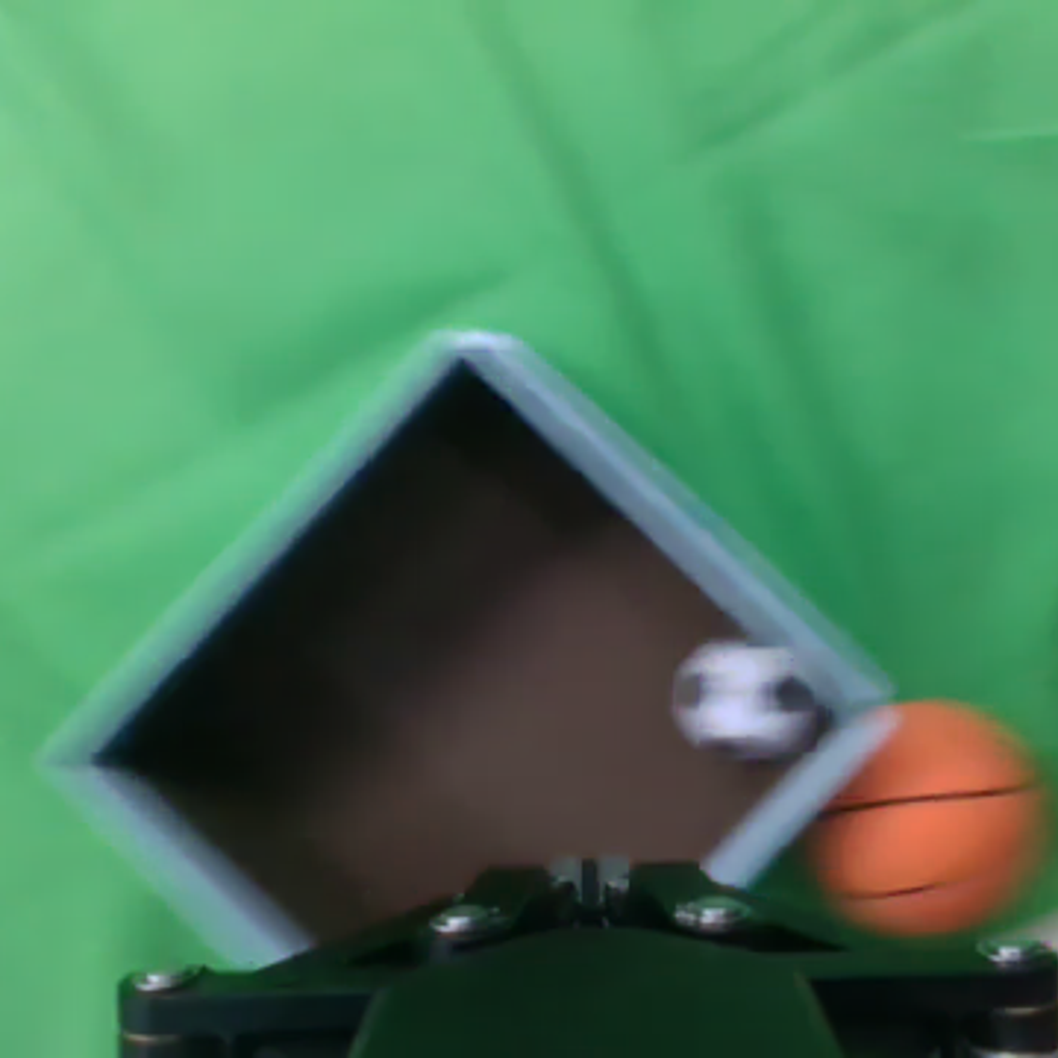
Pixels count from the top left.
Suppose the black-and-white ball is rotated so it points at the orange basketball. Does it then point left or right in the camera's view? Right
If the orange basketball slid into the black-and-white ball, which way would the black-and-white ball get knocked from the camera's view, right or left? Left
